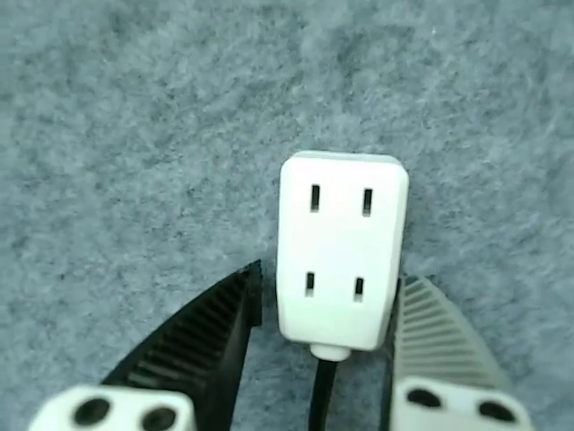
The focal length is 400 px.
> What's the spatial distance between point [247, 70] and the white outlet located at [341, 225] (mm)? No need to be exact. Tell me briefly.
Around 46 millimetres.
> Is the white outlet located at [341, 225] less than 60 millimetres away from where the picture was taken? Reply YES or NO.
NO
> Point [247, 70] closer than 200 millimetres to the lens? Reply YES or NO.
YES
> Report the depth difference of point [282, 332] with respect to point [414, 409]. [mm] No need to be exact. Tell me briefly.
Estimated 40 millimetres.
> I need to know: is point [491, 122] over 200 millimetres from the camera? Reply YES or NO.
NO
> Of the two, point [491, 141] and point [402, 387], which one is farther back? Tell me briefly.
Point [491, 141], by depth.
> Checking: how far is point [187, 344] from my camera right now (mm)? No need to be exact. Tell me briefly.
92 millimetres or so.
